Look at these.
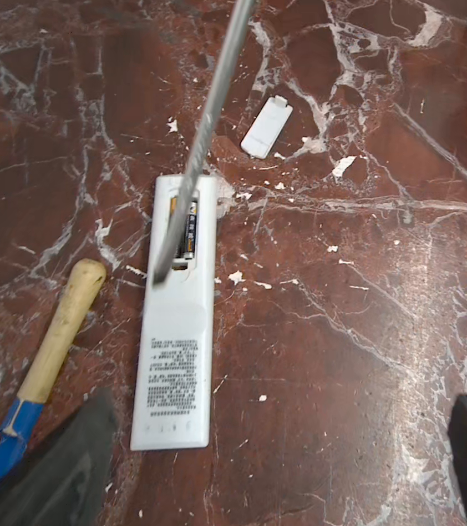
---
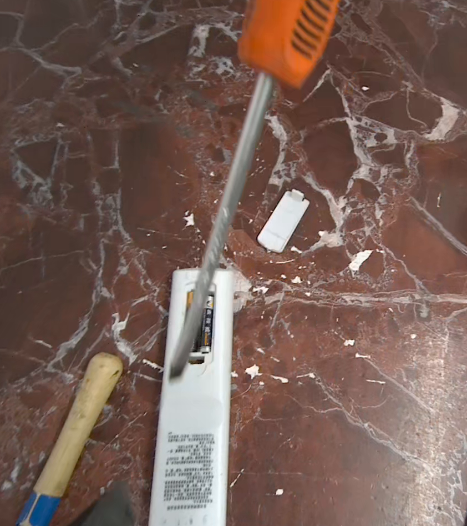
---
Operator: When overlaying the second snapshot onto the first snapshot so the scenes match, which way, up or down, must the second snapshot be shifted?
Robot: up
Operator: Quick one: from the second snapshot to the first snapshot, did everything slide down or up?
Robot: up
